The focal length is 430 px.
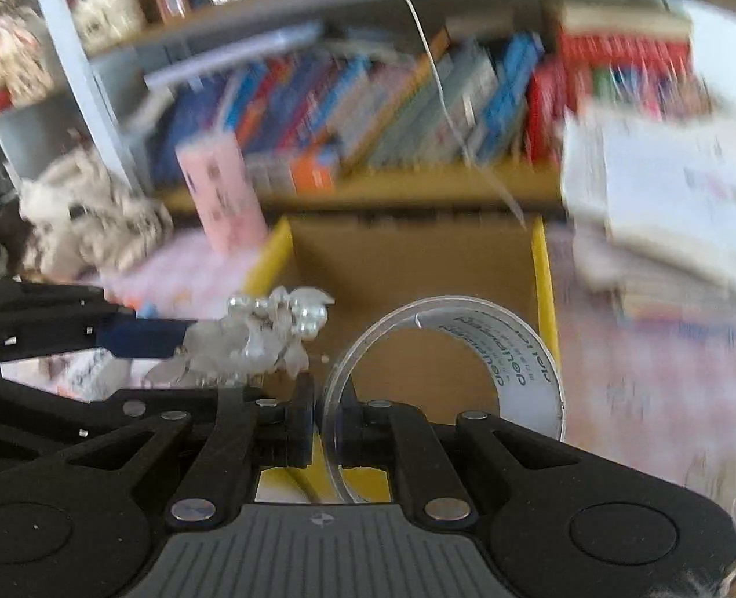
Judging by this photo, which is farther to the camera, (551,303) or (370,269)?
(370,269)

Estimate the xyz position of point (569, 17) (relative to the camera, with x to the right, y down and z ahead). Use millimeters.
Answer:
(266, -346, 417)

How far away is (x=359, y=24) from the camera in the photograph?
0.54 m

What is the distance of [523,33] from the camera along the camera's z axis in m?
0.51

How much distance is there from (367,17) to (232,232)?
0.39 meters

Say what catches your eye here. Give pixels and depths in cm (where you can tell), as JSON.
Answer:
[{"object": "pink carton", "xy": [221, 197], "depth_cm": 52.7}, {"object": "ornament", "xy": [270, 330], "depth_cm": 13.4}, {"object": "clear tape roll", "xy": [450, 358]}]

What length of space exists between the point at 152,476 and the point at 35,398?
59 mm

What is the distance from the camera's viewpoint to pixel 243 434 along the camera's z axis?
7.9 cm

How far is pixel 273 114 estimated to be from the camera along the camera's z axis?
60.0 cm

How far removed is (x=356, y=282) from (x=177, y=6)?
44.4 cm

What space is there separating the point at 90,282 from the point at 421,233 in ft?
1.80

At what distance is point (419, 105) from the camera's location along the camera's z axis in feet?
1.80

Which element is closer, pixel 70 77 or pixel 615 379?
pixel 615 379

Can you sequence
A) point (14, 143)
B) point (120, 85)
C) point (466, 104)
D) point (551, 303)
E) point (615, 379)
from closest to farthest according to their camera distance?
point (551, 303), point (615, 379), point (466, 104), point (120, 85), point (14, 143)

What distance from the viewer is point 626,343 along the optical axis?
384 millimetres

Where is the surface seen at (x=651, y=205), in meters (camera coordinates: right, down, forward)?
(0.271, -0.083, 0.339)

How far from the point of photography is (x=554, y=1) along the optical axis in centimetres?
43.8

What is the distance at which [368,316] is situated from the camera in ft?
1.51
